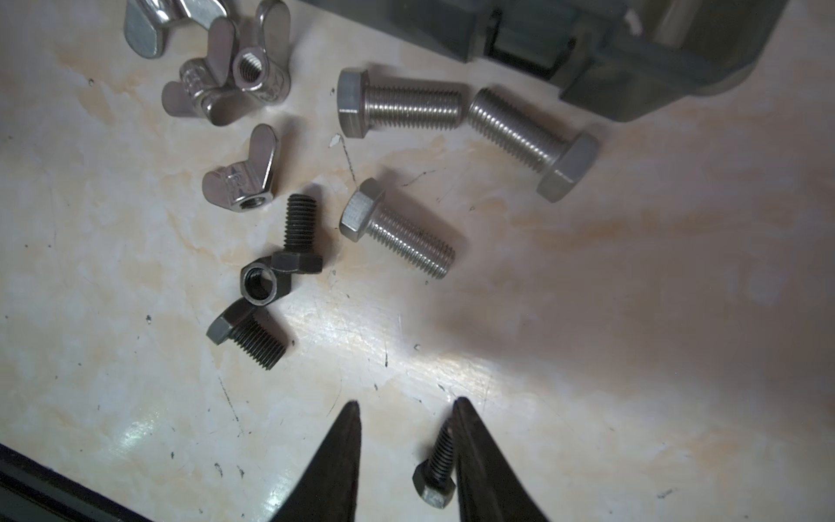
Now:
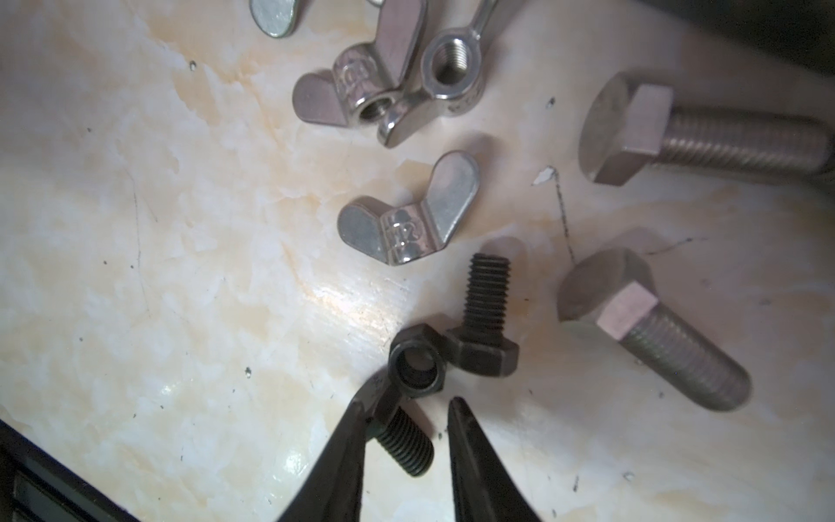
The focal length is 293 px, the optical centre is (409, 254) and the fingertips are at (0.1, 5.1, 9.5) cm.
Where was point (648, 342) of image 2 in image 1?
[381, 231]
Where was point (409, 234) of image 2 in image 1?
[236, 183]
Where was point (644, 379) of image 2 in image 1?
[415, 274]
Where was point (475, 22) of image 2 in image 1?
[259, 40]
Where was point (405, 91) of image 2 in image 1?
[233, 88]
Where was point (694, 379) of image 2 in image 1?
[417, 255]
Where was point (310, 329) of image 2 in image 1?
[193, 275]
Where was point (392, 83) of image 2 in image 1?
[218, 82]
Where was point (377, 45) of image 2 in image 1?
[208, 59]
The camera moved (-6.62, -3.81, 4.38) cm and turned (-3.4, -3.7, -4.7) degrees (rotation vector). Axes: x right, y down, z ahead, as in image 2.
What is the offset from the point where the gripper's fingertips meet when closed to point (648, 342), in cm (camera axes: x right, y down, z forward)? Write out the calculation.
Match in image 1: (381, 231)
Lens distortion: small
Without the rotation = (381, 231) rotated by (3.4, 3.7, 4.7) degrees = (403, 212)
Disparity in x = 403 - 648 = -245 px
Pixels from centre = 403 - 409 = -6 px
Depth = (focal length * move right - pixels from centre * move ahead) / disparity = (293 * (-6.62) - (-6) * 4.38) / (-245) = (-1939.66 - (-26.28)) / (-245) = -1913.38 / (-245) = 7.8 cm
Right of the camera = (x - centre x) * depth / focal length = (648 - 409) * 7.8 / 293 = 6.4 cm
Down from the camera = (y - centre y) * depth / focal length = (342 - 254) * 7.8 / 293 = 2.3 cm
Offset = (right, down, depth) - fingertips = (6.4, 2.3, 7.8) - (0.1, 5.1, 9.5) = (6.3, -2.8, -1.7) cm
Would the fingertips close on that exact spot? no
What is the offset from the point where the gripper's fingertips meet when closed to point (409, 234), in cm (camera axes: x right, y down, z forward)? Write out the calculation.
Match in image 1: (236, 183)
Lens distortion: small
Without the rotation = (236, 183) rotated by (3.4, 3.7, 4.7) degrees = (265, 154)
Disparity in x = 265 - 409 = -144 px
Pixels from centre = 265 - 409 = -144 px
Depth = (focal length * move right - pixels from centre * move ahead) / disparity = (293 * (-6.62) - (-144) * 4.38) / (-144) = (-1939.66 - (-630.72)) / (-144) = -1308.94 / (-144) = 9.1 cm
Right of the camera = (x - centre x) * depth / focal length = (409 - 409) * 9.1 / 293 = 0.0 cm
Down from the camera = (y - centre y) * depth / focal length = (234 - 254) * 9.1 / 293 = -0.6 cm
Offset = (right, down, depth) - fingertips = (0.0, -0.6, 9.1) - (0.1, 5.1, 9.5) = (-0.1, -5.7, -0.4) cm
Would the fingertips close on that exact spot? no
